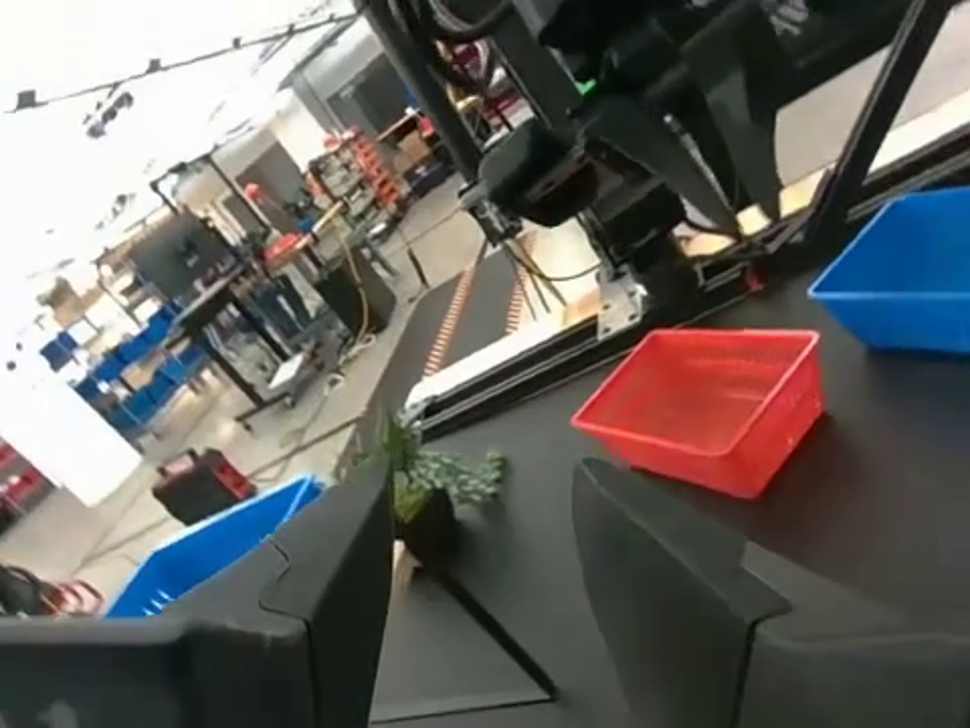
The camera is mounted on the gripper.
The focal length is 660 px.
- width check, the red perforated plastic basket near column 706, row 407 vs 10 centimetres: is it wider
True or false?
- True.
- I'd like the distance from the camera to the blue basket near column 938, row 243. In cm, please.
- 46.4 centimetres.
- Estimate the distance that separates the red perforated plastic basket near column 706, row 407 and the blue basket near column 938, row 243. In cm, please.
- 19.6 centimetres.
